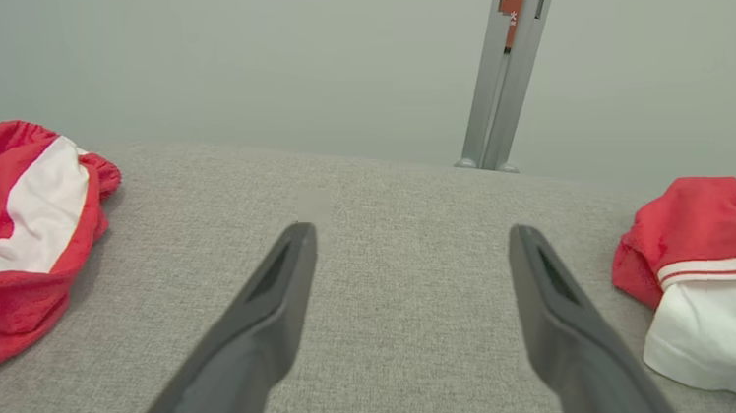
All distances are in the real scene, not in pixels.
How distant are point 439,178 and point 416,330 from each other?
7.55 inches

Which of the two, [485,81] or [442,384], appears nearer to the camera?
[442,384]

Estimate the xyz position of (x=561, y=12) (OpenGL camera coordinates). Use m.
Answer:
(0.269, 0.271, -0.658)

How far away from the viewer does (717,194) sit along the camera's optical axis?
28.3 cm

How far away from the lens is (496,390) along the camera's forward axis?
0.23m

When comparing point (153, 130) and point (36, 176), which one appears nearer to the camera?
point (36, 176)

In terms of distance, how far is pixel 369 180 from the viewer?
40.2 cm

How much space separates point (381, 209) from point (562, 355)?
28.4 centimetres

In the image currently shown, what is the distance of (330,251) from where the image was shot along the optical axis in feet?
1.01

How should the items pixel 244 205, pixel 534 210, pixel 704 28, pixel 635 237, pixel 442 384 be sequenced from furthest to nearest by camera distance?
pixel 704 28 → pixel 534 210 → pixel 244 205 → pixel 635 237 → pixel 442 384

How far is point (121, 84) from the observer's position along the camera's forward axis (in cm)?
72.5

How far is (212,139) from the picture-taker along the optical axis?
765 millimetres

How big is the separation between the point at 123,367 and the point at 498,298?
0.20m

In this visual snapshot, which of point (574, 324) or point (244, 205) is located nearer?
point (574, 324)

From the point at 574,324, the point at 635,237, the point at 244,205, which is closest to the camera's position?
the point at 574,324

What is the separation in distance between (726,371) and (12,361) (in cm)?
33.9

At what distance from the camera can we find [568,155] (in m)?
0.77

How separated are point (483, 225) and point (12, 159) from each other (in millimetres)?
308

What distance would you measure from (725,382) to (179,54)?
2.366 feet

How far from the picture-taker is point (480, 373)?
0.764 feet

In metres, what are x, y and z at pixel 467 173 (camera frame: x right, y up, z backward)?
(0.093, 0.031, -0.441)

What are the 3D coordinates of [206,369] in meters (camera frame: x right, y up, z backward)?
(-0.024, -0.024, -0.071)

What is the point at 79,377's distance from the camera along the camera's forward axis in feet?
0.72
